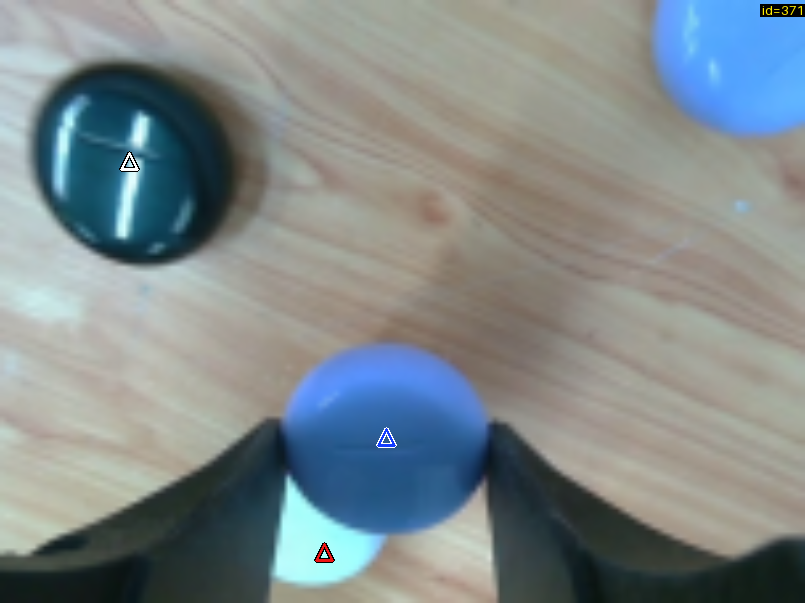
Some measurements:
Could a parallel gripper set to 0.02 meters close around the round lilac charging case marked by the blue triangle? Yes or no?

no

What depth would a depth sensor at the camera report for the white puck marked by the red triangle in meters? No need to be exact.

approximately 0.18 meters

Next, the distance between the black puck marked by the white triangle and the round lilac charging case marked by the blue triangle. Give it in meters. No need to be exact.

approximately 0.09 meters

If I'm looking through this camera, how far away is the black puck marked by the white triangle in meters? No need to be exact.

approximately 0.14 meters

